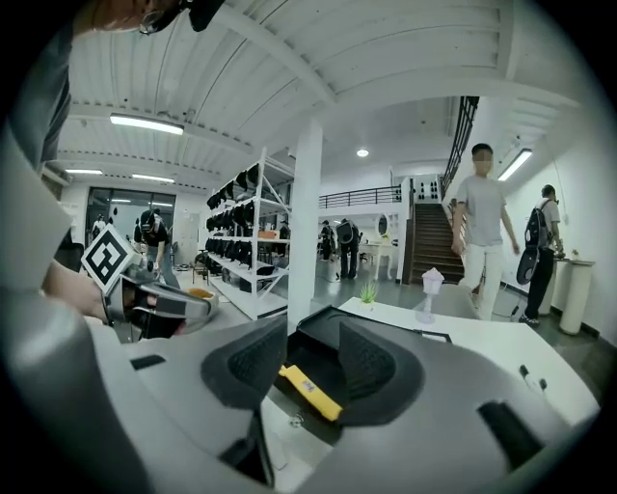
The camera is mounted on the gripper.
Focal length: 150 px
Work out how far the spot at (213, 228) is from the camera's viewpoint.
242.6 cm.
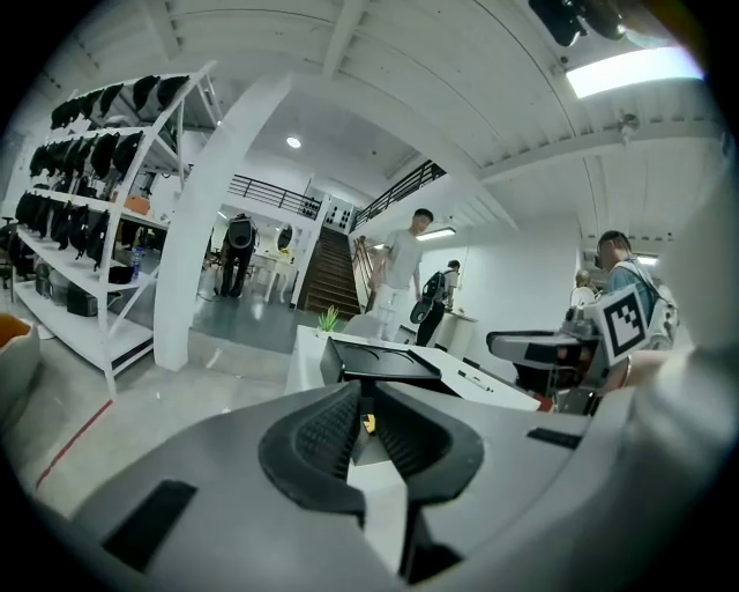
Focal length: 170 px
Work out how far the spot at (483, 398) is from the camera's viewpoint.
44.1 cm.
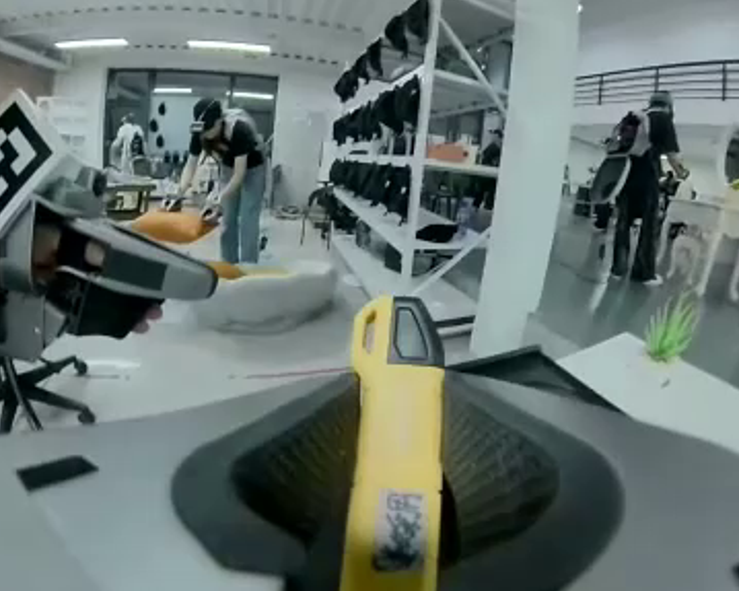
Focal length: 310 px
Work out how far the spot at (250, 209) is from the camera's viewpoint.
235.9 cm.
